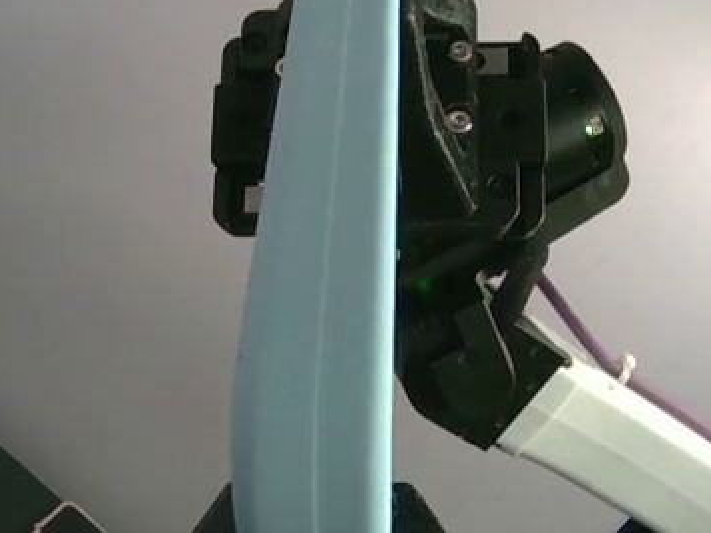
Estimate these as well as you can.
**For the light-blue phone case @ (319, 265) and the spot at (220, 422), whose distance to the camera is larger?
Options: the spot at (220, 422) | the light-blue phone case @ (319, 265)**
the spot at (220, 422)

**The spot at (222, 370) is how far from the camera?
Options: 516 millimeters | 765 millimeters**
765 millimeters

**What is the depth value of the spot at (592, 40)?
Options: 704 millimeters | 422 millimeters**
704 millimeters

